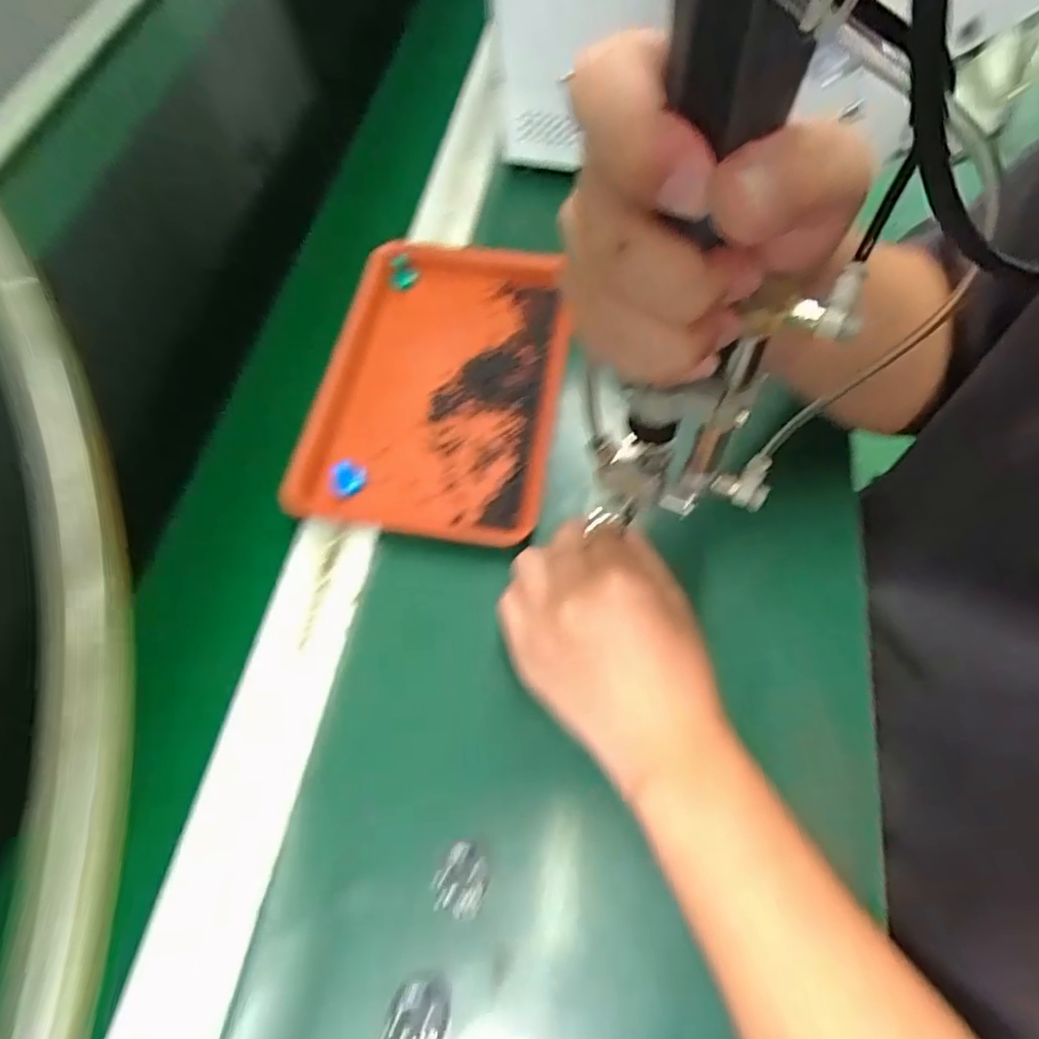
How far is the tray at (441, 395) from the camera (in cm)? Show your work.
Edge pixels: (456, 247), (405, 535)
True size: about 20.1 cm
Apparent size = sqrt((456 - 405)^2 + (535 - 247)^2) = 292 px
Focal length: about 600 px
Depth = focal length * true size / apparent size = 600 * 20.1 / 292 = 41.3 cm
